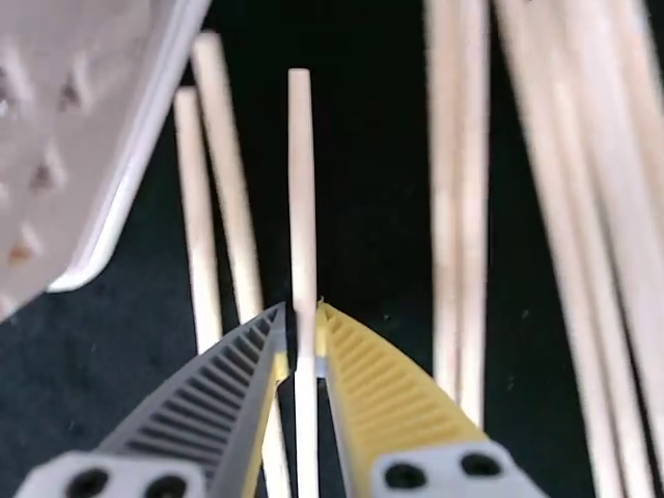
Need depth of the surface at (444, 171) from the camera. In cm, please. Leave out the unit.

13.3

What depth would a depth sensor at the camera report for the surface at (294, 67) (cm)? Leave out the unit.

13.4

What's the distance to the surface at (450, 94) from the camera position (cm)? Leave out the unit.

12.9

